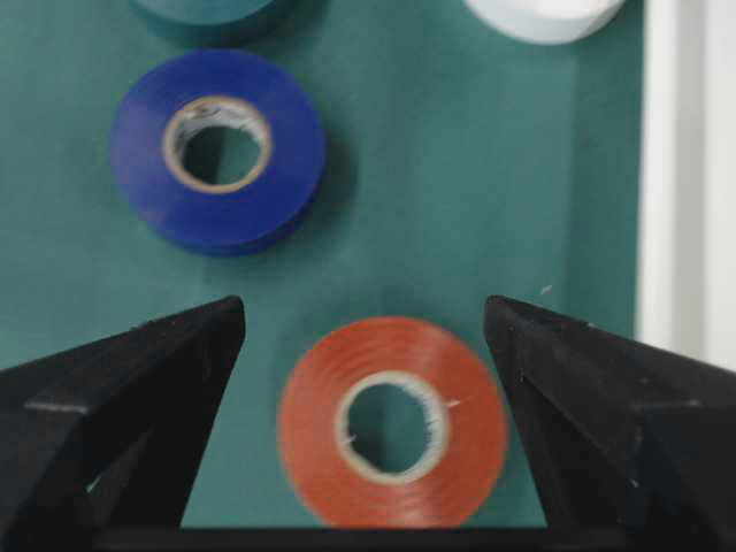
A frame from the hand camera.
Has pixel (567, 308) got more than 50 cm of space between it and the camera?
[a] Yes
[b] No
b
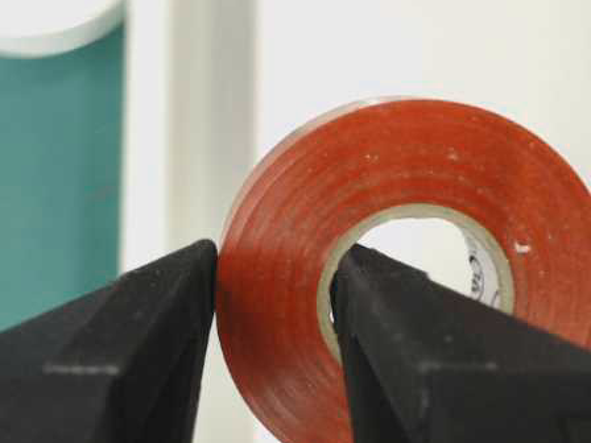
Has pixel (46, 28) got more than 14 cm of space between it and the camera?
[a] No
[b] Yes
b
